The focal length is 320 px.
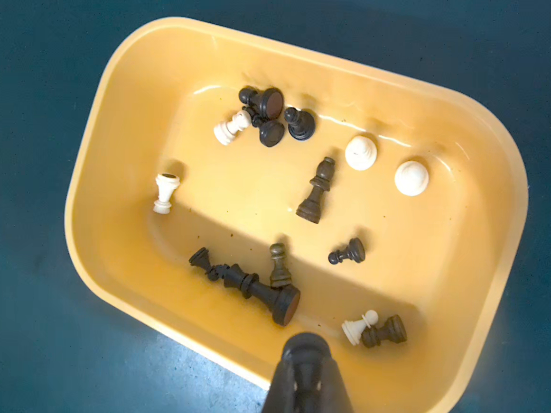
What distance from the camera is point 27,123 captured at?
32.0 centimetres

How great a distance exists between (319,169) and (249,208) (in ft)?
0.202

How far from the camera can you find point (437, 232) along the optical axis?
0.680ft

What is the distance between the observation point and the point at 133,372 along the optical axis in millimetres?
278

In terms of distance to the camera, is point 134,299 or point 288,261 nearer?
point 134,299

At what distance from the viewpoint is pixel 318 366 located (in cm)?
9.1

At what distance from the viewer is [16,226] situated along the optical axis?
32.0 centimetres

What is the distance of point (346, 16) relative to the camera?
232 mm

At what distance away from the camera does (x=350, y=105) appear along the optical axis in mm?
197

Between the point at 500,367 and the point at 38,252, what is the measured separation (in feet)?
1.265

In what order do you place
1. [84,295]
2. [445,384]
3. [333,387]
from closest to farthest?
1. [333,387]
2. [445,384]
3. [84,295]

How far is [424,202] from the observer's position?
0.211 metres

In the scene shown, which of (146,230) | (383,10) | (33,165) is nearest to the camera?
(383,10)

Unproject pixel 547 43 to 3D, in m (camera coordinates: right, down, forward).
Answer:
(0.176, -0.098, 0.193)

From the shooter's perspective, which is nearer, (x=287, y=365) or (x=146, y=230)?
(x=287, y=365)

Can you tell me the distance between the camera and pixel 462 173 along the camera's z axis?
0.650ft

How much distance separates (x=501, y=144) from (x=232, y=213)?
0.582 ft

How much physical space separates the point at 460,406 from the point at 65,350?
1.056 feet

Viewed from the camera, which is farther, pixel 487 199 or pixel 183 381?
pixel 183 381

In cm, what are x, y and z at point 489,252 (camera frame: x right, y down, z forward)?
(10.9, 2.1, 15.6)

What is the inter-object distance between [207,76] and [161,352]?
210 millimetres

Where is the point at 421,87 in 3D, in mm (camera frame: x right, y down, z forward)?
(71, -54, 150)

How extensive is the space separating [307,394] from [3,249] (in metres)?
0.357
